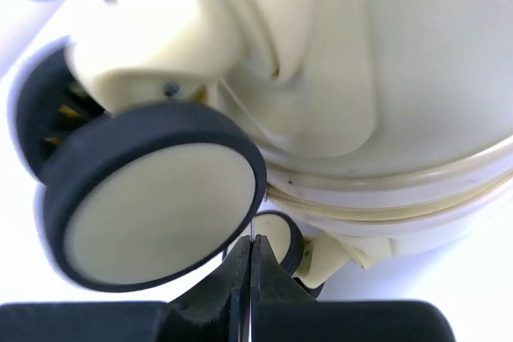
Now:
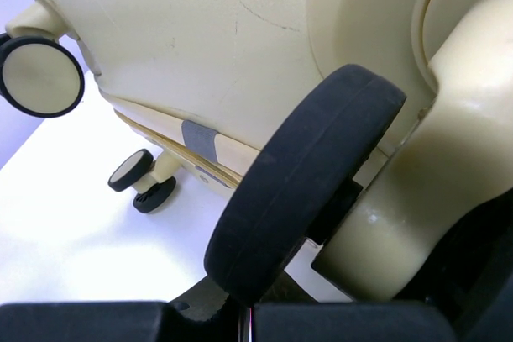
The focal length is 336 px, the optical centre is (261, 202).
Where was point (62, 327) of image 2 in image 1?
on the gripper
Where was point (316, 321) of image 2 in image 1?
on the gripper
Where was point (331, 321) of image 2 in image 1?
on the gripper
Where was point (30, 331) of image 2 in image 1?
on the gripper
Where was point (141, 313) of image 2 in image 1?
on the gripper
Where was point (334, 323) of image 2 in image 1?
on the gripper
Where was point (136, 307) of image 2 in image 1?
on the gripper
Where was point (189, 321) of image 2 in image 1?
on the gripper
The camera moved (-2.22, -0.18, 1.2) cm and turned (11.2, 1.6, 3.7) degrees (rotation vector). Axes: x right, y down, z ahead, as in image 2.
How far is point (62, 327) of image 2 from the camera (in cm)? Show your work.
In image 1: it moves with the camera, so can't triangulate
Depth ≈ 3.4 cm
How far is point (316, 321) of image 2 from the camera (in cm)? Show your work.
In image 1: it moves with the camera, so can't triangulate
Depth ≈ 3.3 cm
